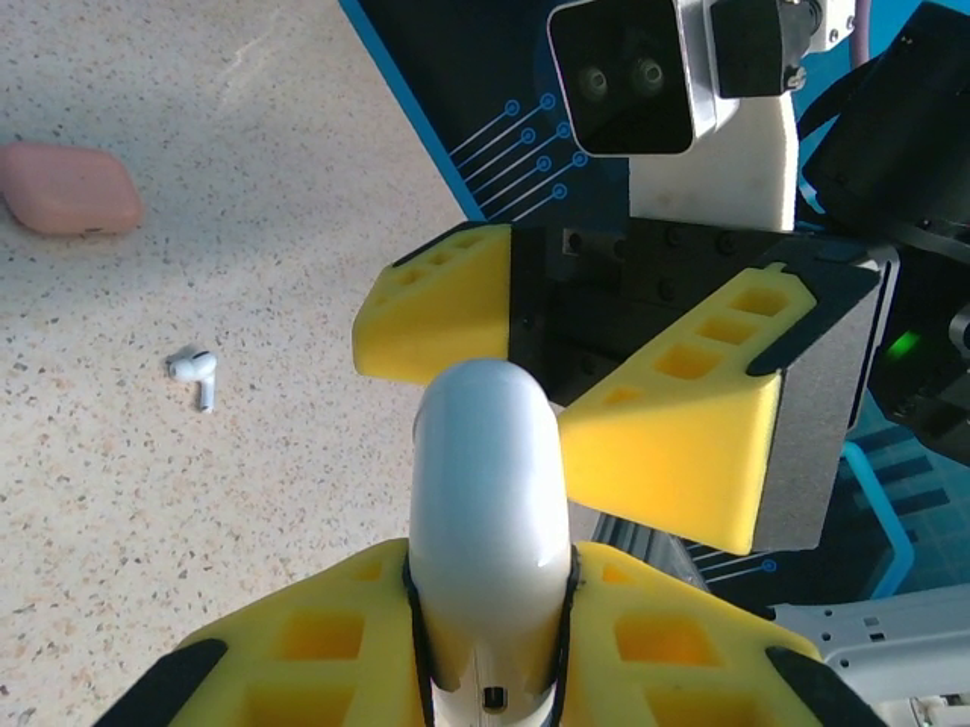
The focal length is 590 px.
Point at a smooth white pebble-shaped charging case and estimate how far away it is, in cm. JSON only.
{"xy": [482, 500], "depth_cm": 6.9}
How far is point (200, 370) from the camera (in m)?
0.303
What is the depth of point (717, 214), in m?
0.169
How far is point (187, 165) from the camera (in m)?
0.370
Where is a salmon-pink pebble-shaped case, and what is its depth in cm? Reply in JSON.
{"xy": [61, 187], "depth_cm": 27.4}
